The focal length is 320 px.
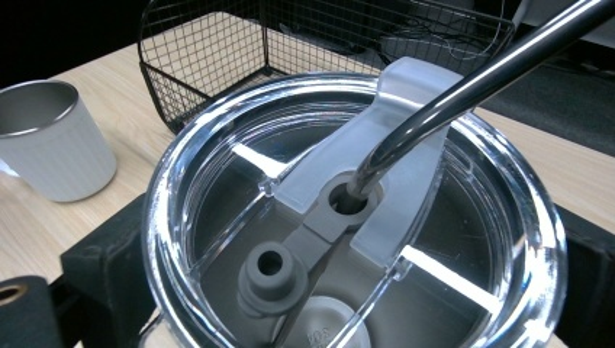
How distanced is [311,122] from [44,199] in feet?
1.24

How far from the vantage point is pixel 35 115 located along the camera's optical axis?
0.32 m

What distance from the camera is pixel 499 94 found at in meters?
1.59

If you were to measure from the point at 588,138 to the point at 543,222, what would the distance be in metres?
1.79

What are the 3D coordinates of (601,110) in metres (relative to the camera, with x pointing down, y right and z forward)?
(-0.306, 1.433, 1.527)

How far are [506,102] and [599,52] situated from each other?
0.73 m

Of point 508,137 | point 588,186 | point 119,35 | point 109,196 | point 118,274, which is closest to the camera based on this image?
point 118,274

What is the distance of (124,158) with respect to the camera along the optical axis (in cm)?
38.6

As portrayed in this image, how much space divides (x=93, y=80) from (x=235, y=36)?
258 millimetres

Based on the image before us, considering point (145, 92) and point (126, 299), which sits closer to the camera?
point (126, 299)

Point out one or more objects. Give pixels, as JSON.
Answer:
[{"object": "clear lid", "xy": [341, 218]}, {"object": "metal straw", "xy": [466, 87]}, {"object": "black wire basket", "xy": [240, 50]}]

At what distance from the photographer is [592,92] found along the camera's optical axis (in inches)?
64.20

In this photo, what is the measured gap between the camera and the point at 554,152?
0.42 metres

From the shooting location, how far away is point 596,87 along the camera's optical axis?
1659 millimetres

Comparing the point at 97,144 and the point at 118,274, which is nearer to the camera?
the point at 118,274

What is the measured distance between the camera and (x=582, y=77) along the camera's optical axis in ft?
5.64

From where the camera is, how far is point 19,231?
0.32m

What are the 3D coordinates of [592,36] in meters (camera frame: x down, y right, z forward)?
(-0.652, 1.360, 1.496)
